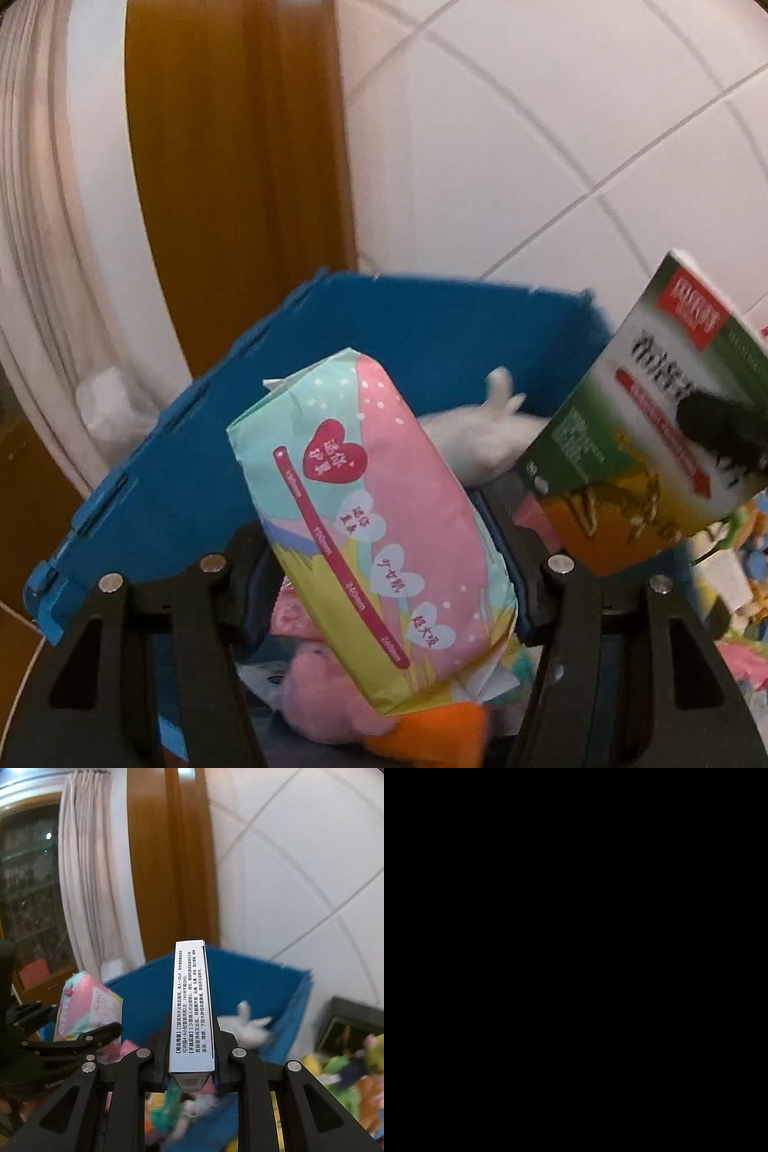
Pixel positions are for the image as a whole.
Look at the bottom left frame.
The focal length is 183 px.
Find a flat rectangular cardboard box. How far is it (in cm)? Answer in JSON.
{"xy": [192, 1004], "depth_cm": 9.8}
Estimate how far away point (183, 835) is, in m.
0.55
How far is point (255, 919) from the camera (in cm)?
64.7
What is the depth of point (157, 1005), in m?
0.52
